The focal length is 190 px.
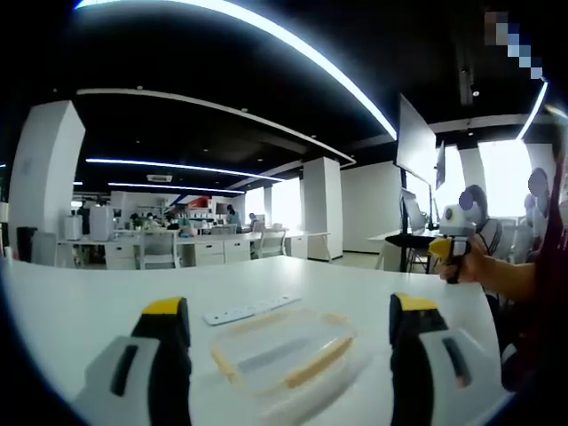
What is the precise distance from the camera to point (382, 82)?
6.796 feet

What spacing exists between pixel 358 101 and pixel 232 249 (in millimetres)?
3128

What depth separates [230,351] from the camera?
264mm

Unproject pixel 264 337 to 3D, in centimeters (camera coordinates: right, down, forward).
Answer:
(-4.8, 26.0, 32.5)

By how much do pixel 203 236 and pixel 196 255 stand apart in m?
0.856

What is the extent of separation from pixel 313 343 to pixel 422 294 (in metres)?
0.401

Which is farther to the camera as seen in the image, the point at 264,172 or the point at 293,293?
the point at 264,172

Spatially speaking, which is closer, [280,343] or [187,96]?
[280,343]

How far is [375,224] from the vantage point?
16.680 ft

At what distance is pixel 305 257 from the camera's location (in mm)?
3569

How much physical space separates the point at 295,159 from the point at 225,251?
13.446 ft

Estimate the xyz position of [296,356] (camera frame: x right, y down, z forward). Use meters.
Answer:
(0.018, 0.256, 0.261)

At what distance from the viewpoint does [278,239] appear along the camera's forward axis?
288.9 cm

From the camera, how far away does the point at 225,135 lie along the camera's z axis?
364.2 centimetres

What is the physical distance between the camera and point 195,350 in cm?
24.9

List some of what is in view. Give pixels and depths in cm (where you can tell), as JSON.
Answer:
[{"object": "flat white strip", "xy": [251, 310], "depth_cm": 45.0}, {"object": "round white table", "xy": [80, 302]}]

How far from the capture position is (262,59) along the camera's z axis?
1754mm

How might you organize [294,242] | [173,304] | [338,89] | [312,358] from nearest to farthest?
[173,304] < [312,358] < [338,89] < [294,242]
